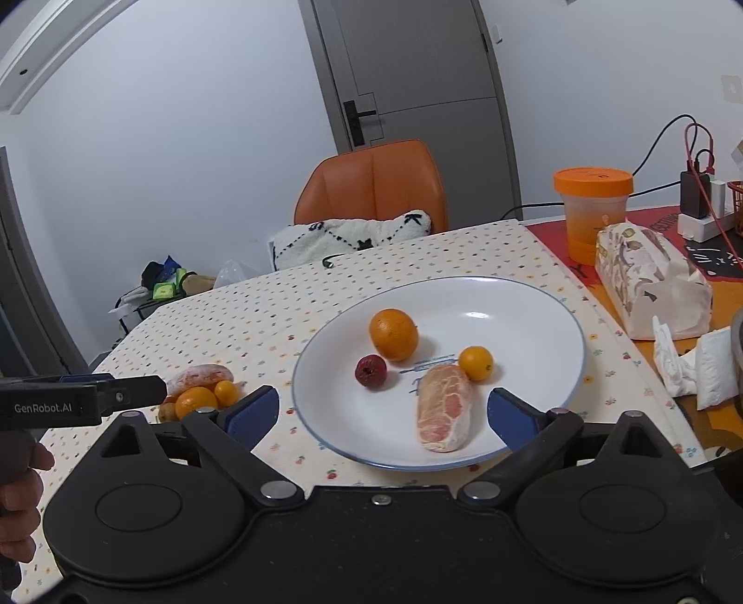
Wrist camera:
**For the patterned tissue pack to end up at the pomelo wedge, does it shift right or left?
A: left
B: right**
A

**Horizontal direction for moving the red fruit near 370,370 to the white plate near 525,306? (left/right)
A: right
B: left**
A

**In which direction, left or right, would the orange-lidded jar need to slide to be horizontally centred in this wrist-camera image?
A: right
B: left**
B

